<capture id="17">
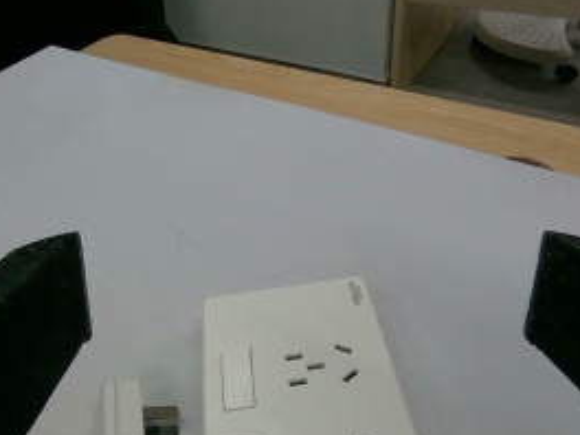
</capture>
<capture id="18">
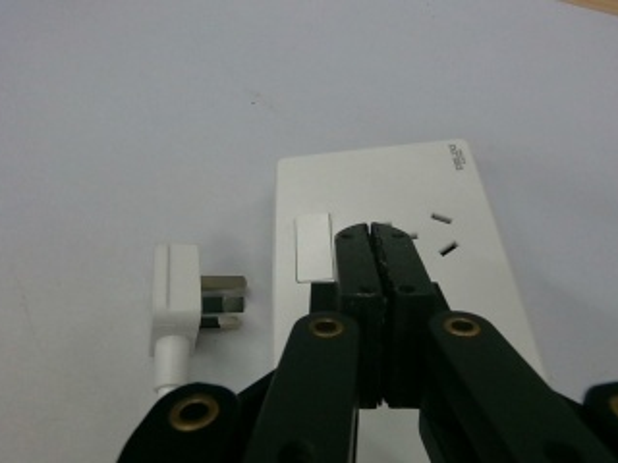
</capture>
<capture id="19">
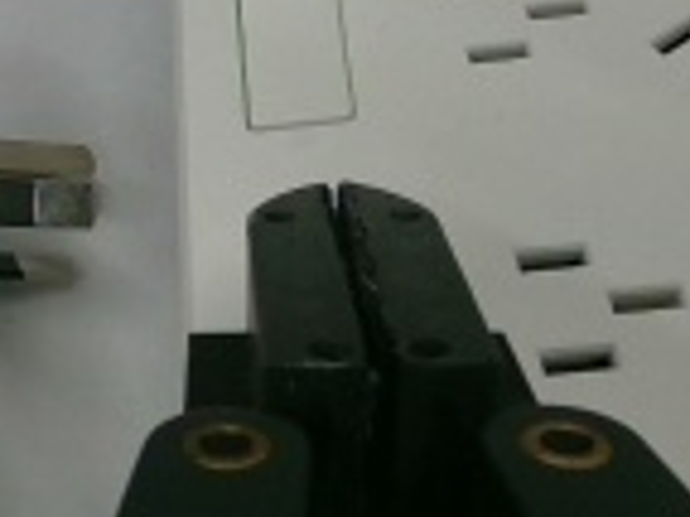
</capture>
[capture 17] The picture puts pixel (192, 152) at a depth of 387 millimetres.
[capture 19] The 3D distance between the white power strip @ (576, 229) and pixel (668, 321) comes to 14 millimetres.
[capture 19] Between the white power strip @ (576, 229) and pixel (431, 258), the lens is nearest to pixel (431, 258).
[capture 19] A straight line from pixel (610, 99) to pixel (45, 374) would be 82 millimetres long.
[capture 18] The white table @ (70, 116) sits 265 millimetres from the camera.
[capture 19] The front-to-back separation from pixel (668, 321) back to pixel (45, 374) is 24 millimetres.
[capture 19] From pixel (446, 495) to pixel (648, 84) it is 75 millimetres.
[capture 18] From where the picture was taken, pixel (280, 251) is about 161 millimetres away.
